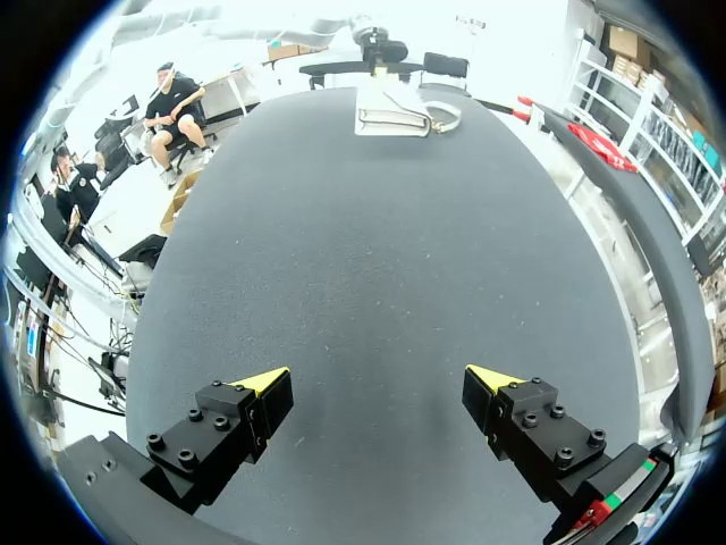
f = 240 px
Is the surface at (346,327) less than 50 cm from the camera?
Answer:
Yes
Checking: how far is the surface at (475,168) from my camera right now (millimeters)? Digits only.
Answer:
341
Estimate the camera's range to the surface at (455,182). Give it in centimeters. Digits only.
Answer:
31.6
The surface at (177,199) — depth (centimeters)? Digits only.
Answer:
105.1
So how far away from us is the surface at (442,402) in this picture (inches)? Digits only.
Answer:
7.0
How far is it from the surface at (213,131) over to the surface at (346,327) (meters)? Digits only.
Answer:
3.395
